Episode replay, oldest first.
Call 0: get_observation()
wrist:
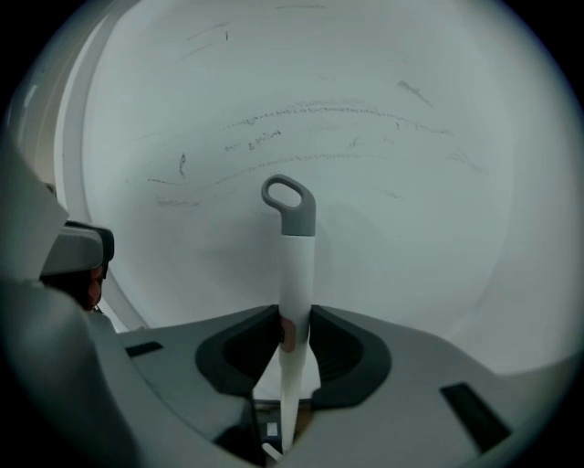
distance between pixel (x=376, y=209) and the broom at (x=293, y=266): 92 mm
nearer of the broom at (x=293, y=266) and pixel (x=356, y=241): the broom at (x=293, y=266)
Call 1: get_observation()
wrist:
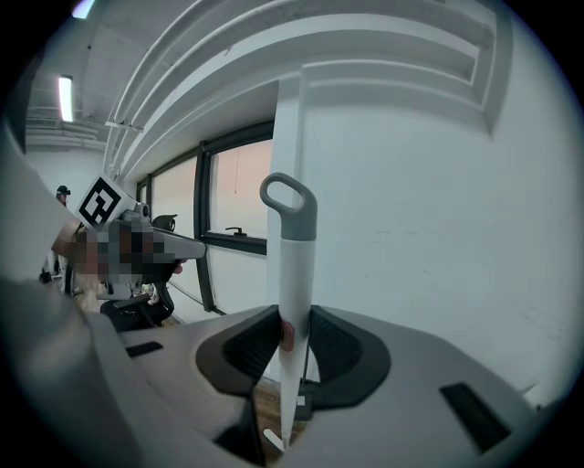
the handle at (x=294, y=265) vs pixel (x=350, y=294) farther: pixel (x=350, y=294)
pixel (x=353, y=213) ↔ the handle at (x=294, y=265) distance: 468 mm
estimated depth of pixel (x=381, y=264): 464 mm
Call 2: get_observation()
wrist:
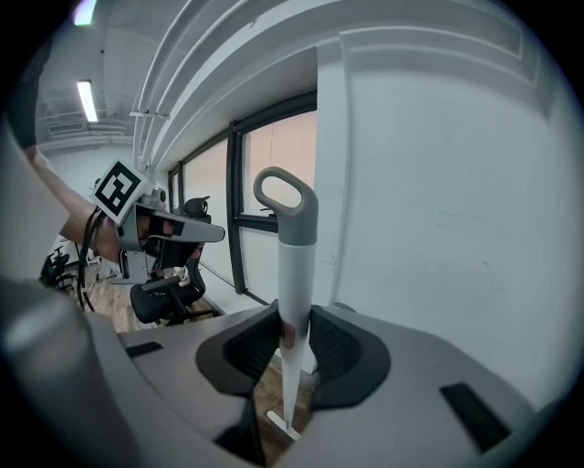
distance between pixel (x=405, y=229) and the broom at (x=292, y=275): 457 mm
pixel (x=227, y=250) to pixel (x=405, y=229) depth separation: 1076 mm
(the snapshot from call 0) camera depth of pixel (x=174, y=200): 108 mm
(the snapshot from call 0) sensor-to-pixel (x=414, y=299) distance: 155 mm
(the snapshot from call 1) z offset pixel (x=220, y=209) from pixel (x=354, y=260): 610 mm
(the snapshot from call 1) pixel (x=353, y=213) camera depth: 482 mm
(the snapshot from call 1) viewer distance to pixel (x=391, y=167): 412 mm
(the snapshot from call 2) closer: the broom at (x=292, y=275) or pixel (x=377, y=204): the broom at (x=292, y=275)
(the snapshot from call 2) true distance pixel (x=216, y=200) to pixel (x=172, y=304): 1113 mm
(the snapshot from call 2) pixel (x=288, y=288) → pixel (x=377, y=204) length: 442 mm
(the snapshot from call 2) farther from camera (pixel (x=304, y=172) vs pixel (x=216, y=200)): pixel (x=216, y=200)
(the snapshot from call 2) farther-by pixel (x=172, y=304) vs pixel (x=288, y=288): 572 mm
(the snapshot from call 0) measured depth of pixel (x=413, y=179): 103 mm
